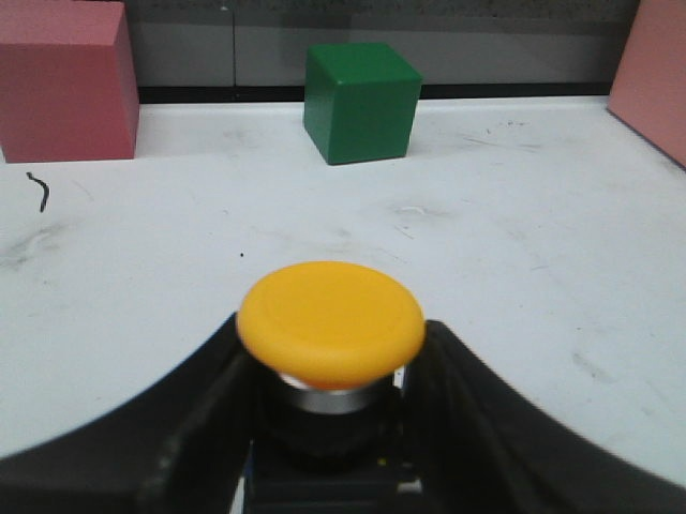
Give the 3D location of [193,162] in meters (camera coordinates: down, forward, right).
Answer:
(-0.038, 0.279, -0.080)

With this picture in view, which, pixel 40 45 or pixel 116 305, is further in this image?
pixel 40 45

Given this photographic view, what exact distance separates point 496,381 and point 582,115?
0.337 metres

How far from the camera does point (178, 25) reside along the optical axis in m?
0.304

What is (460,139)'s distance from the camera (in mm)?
329

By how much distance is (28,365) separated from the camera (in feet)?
0.575

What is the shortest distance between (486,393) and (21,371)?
15.7cm

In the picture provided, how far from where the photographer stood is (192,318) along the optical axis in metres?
0.198

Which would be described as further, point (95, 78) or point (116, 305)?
point (95, 78)

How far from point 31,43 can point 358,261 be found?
0.170 m

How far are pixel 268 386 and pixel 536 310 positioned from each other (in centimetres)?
15.3

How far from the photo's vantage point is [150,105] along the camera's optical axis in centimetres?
32.1

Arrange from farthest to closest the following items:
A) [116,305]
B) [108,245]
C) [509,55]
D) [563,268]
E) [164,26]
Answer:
[509,55]
[164,26]
[563,268]
[108,245]
[116,305]

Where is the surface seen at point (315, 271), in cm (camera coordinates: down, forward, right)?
(0.9, 11.7, -0.6)

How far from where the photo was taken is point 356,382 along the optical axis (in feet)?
0.307

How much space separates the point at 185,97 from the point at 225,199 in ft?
0.374

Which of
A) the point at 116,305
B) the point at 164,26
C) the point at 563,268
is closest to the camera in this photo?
the point at 116,305

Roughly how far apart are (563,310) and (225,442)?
0.175 metres

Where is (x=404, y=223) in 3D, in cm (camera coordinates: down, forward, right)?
(-0.5, 25.8, 3.0)

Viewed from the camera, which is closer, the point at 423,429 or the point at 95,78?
the point at 423,429

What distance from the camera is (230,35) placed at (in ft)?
1.036

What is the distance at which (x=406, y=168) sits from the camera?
29.7 centimetres

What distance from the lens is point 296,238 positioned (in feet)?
0.787
